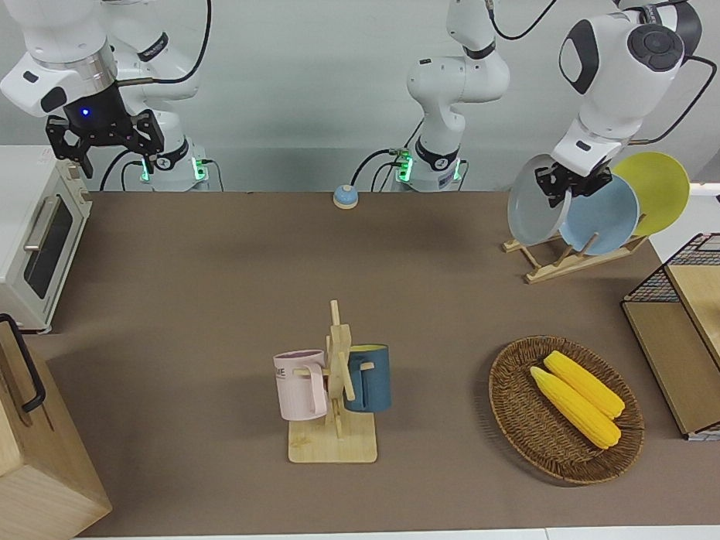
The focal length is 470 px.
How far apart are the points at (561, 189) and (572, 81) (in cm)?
21.1
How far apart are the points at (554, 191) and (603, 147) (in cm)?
17.3
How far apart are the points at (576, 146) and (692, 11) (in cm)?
22.6
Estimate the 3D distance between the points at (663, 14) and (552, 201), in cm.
33.3
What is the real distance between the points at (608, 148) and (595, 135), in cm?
2.9
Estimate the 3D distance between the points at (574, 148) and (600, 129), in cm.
4.1
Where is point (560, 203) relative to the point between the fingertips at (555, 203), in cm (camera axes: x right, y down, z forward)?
0.3, 0.2, -1.1
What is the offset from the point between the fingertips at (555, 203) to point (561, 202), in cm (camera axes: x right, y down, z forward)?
0.5, -0.1, -1.1
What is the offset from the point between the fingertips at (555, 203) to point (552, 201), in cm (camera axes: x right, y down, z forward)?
-1.6, -0.2, -1.9
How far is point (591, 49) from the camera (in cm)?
68.1
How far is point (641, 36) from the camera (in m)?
0.620
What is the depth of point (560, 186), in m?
0.867
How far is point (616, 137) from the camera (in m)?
0.712
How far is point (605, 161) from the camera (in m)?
0.772
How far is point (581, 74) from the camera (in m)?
0.698
